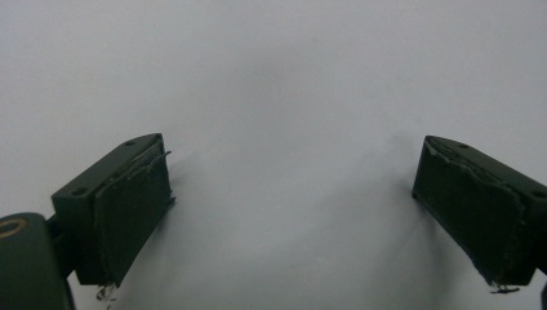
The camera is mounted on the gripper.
<question>The spot at 258,40 or the spot at 427,257, farther from camera?</question>
<answer>the spot at 258,40</answer>
<question>Which is nearer to the camera, would you say: the spot at 347,265 or the spot at 488,169?</question>
<answer>the spot at 488,169</answer>
<question>Give me the range from the camera to the spot at 254,65.</question>
<answer>0.129m</answer>
<question>Quick one: the spot at 103,120 nearer the lens than the spot at 488,63?</question>
<answer>yes</answer>
